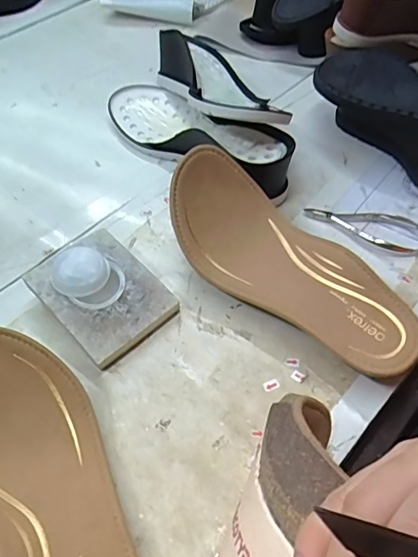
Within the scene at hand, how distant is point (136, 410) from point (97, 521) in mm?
77

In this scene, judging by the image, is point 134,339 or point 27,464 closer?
point 27,464

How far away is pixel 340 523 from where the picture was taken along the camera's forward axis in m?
0.12

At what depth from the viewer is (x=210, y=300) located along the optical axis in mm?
393

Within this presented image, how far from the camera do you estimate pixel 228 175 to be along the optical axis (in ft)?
1.30

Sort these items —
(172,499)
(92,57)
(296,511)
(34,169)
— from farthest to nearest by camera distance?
(92,57)
(34,169)
(172,499)
(296,511)

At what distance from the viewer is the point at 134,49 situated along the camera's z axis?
0.64 metres

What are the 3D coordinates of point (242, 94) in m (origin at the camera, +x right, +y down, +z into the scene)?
(0.036, -0.198, 0.515)

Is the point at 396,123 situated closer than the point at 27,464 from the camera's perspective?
No

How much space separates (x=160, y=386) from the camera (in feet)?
1.13

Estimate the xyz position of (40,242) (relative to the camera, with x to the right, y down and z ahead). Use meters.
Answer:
(-0.155, -0.034, 0.443)

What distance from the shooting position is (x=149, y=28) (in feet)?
2.26

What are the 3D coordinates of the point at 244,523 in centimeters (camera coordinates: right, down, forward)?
(1.5, 10.6, 20.5)

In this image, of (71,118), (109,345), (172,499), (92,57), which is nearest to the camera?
(172,499)

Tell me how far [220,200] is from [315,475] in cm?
24.8

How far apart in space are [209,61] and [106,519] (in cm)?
46.7

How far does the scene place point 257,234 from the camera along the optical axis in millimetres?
395

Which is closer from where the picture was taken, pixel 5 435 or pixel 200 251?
pixel 5 435

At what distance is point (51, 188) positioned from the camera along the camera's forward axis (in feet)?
1.62

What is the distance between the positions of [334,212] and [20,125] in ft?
1.24

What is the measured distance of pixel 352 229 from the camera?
0.42 m

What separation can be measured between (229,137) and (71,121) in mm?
212

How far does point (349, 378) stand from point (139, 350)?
0.515 ft
